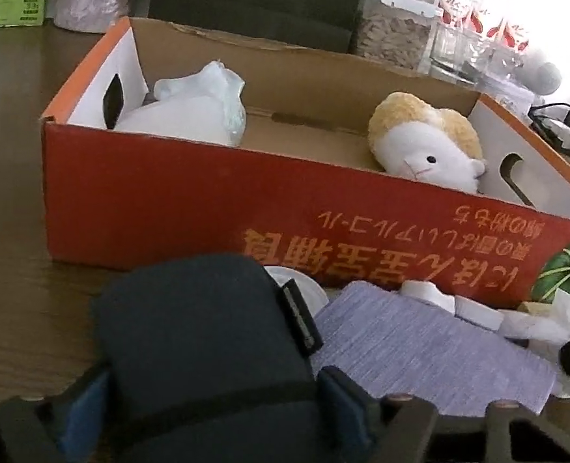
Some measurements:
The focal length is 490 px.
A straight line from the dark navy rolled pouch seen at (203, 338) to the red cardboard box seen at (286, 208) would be 7.9cm long.
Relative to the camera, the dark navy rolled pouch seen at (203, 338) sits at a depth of 14.3cm.
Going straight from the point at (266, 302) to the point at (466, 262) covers 12.6cm.
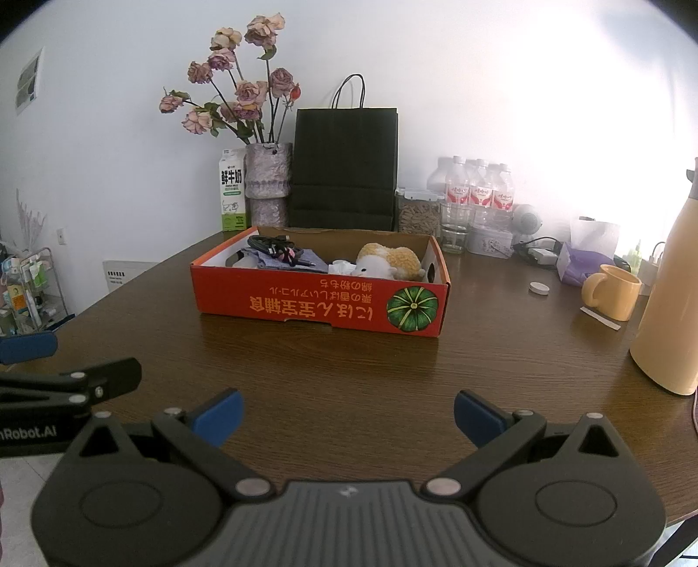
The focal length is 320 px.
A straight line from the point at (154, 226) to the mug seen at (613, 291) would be 137.1cm long.
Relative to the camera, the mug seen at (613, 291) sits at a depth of 44.3cm.
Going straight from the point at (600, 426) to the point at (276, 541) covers 8.6cm.
